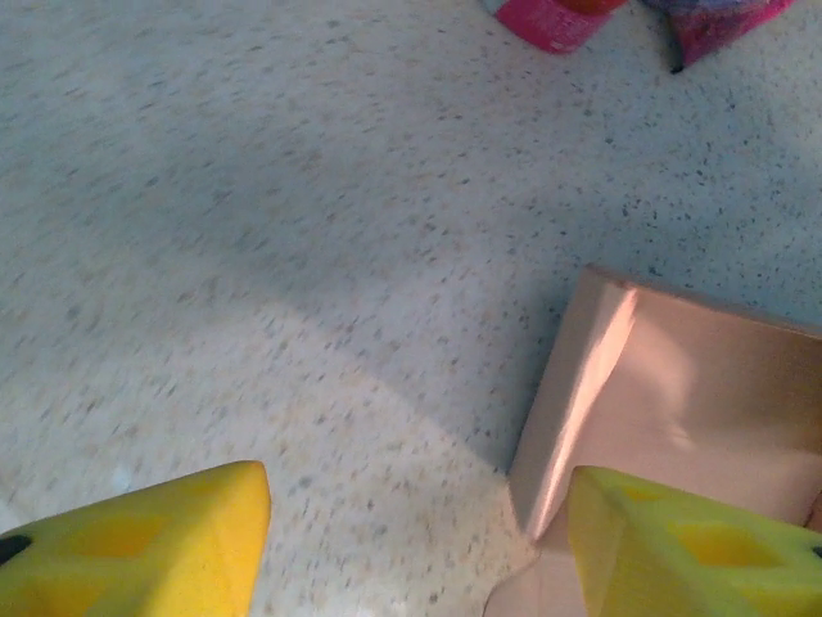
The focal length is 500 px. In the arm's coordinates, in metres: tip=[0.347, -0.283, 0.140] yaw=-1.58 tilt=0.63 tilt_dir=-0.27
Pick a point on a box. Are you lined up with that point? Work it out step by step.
Box: at (681, 399)
Spot straight below the gripper: (365, 425)
Error right in the image ~ 0.136 m
Error up in the image ~ 0.011 m
Image right, in the arm's axes = (cos(yaw), sin(yaw)) = (cos(-1.58), sin(-1.58)) = (-0.009, -1.000)
Image up, in the arm's axes = (-sin(yaw), cos(yaw)) = (1.000, -0.009)
Move = error right * image right + error up * image up = 0.136 * (-0.009, -1.000) + 0.011 * (1.000, -0.009) = (0.010, -0.136) m
Goal = tip + move = (0.347, -0.283) + (0.010, -0.136) = (0.357, -0.419) m
Distance to move = sqrt(0.010**2 + (-0.136)**2) = 0.136 m
Lined up (within 0.02 m)? 0.136 >= 0.02, so no
